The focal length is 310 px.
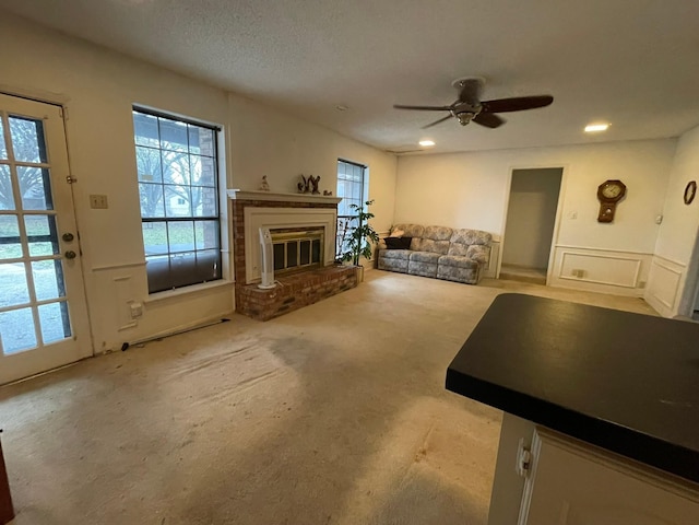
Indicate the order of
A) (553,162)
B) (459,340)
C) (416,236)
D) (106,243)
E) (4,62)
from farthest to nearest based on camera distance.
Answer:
(416,236) > (553,162) > (459,340) > (106,243) > (4,62)

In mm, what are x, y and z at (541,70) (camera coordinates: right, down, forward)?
(1575, -1575, 2576)

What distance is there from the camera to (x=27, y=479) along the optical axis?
149 cm

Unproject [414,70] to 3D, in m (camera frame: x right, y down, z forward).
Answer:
(0.55, -1.62, 2.65)

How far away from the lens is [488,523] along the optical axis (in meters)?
0.82

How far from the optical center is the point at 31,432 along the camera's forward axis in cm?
177

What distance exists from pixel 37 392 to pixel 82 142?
1818mm

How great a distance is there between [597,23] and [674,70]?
1.17m

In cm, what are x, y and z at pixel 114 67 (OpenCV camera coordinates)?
(-188, -156, 251)

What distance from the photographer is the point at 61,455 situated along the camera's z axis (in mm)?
1627

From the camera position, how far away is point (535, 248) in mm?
7020

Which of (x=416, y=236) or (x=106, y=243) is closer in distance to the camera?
(x=106, y=243)

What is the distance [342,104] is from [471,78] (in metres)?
1.46

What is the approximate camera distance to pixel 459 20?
1.95 metres

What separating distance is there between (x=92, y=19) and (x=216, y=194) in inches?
65.5

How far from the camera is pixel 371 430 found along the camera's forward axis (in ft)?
6.17

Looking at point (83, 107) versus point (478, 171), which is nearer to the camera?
point (83, 107)

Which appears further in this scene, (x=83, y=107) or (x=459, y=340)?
(x=459, y=340)

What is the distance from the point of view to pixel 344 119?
426 centimetres

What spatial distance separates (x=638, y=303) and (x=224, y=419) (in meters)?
5.74

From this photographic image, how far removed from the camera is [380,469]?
5.27ft

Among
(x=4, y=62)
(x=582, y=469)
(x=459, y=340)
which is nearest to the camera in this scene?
(x=582, y=469)

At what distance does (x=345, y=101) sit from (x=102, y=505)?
12.2ft
